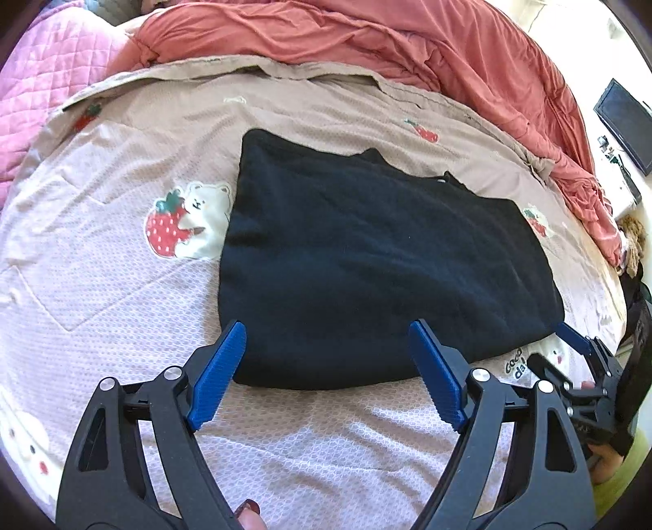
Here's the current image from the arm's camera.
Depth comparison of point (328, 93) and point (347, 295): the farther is point (328, 93).
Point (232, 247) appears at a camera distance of 17.2 centimetres.
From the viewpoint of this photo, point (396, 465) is 12.9 centimetres away.
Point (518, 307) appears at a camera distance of 22.3 centimetres.
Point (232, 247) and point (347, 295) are 8.8 centimetres apart.
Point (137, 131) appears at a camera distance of 22.2 centimetres.
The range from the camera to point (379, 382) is 15.1 centimetres.
